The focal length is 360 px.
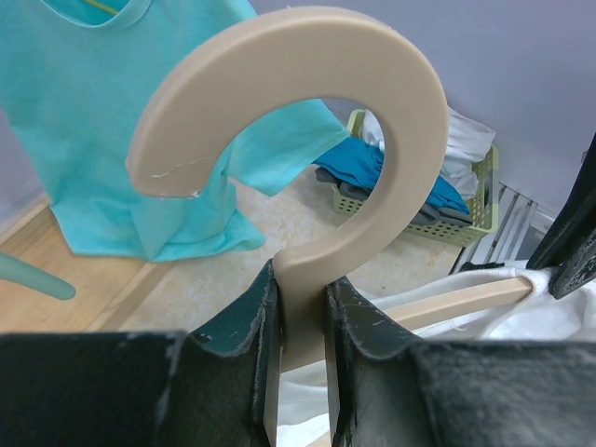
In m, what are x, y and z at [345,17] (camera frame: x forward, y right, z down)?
(0.074, 0.009, -0.042)

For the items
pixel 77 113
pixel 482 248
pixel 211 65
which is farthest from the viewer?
pixel 482 248

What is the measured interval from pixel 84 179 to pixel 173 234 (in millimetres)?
184

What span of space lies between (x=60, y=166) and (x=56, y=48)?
208 millimetres

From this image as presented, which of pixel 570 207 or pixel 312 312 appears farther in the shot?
pixel 570 207

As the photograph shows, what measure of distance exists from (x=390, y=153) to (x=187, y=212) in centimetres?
47.1

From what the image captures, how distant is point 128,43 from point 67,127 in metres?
0.23

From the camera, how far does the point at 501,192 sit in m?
0.77

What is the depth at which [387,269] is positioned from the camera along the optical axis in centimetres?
66.3

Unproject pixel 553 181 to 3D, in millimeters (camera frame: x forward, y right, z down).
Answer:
(715, 499, -86)

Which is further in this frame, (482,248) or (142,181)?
(482,248)

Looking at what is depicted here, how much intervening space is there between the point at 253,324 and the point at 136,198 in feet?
1.96

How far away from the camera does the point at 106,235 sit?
0.62 m

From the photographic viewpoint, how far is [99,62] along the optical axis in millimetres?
393

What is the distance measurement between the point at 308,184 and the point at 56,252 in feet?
1.54

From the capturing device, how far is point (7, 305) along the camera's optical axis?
0.57m

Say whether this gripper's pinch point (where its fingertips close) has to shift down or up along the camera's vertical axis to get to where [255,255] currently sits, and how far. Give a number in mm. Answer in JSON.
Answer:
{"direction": "down", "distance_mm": 37}

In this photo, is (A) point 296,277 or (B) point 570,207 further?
(B) point 570,207

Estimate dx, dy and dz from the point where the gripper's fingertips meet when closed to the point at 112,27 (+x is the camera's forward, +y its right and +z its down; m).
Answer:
(0.191, -0.181, -0.205)

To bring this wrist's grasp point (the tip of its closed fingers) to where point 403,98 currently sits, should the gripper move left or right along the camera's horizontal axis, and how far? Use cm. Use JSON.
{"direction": "right", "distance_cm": 2.4}

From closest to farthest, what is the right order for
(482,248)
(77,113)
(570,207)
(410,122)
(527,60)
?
(410,122) → (570,207) → (77,113) → (527,60) → (482,248)

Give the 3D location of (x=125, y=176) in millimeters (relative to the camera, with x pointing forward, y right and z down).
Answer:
(576, -283, -76)

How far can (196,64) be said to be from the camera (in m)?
0.07

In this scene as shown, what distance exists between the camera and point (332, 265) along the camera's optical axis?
12.1 centimetres

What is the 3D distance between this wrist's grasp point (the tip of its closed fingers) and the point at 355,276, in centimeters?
51.6

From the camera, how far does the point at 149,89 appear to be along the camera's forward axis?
0.39 m

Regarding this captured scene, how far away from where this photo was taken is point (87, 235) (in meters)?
0.62
